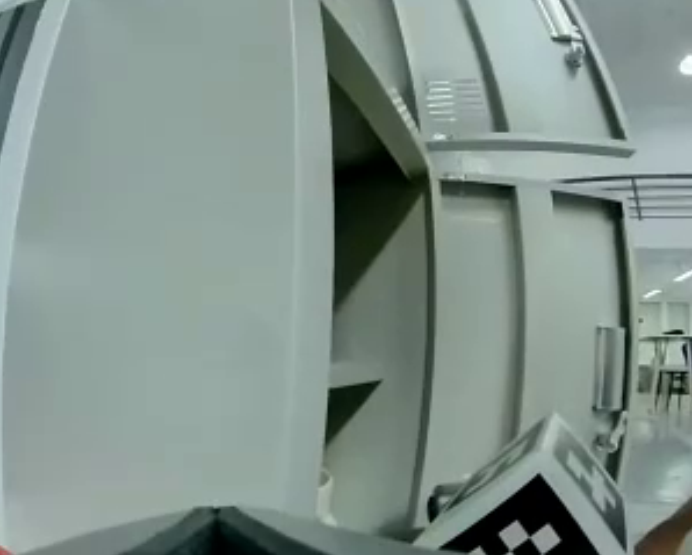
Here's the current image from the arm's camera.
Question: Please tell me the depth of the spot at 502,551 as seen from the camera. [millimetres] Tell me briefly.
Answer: From the lens, the spot at 502,551 is about 116 mm away.

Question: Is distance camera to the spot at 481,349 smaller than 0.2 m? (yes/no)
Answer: No.

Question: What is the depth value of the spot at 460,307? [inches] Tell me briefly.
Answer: Relative to the camera, the spot at 460,307 sits at a depth of 15.6 in.

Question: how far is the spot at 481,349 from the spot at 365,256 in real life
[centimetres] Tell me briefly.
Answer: Between the spot at 365,256 and the spot at 481,349, the distance is 16.4 cm.

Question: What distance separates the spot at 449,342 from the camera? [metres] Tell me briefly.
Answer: In camera coordinates, the spot at 449,342 has a depth of 0.390 m.

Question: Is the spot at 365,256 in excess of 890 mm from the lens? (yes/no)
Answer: No.

